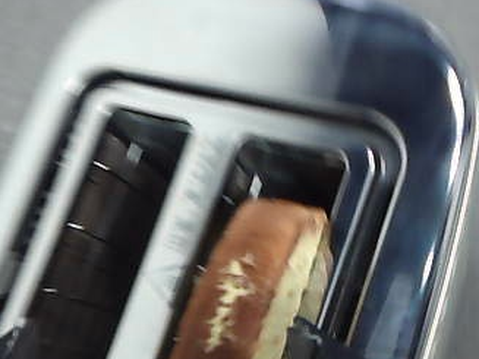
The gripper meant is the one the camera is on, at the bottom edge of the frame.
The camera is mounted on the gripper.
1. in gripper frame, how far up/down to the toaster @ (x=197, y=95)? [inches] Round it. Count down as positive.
-1
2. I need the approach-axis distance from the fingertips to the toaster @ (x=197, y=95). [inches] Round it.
4
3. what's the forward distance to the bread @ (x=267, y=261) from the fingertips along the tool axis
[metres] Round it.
0.03
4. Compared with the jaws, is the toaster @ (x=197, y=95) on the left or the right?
right
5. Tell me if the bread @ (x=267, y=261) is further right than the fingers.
yep
